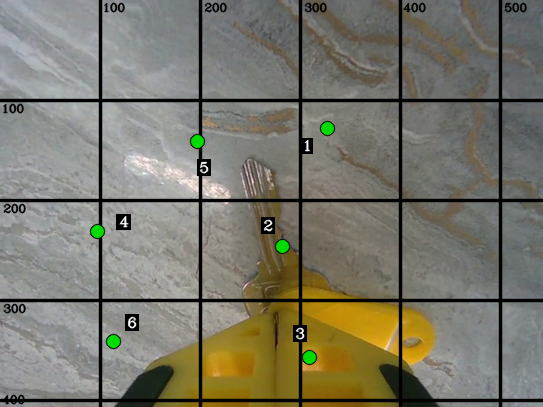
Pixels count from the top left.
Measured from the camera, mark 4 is 9.7cm away.
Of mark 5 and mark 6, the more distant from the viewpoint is mark 6.
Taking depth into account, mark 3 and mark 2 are 2.9cm apart.
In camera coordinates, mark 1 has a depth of 7.6cm.
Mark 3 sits 7.2cm from the camera.
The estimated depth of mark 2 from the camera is 9.0cm.
